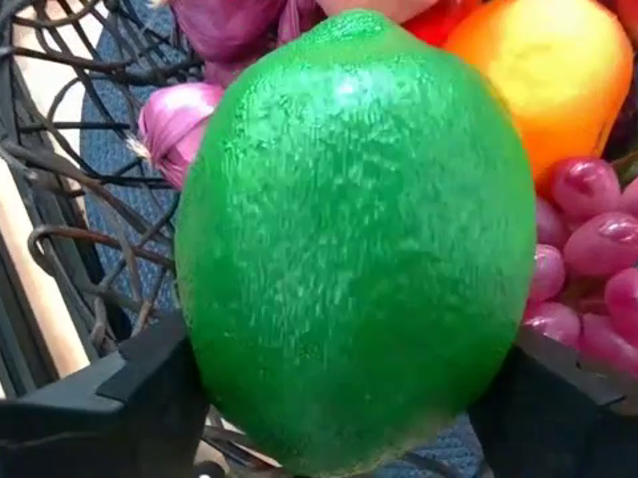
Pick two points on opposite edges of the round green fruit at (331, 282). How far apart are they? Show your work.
Real size ≈ 7.4 cm
Edges: (244, 431), (461, 61)
Apparent size = √((461 − 244)² + (431 − 61)²) = 429 px
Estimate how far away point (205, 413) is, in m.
0.091
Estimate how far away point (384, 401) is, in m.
0.072
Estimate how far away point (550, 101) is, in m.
0.137
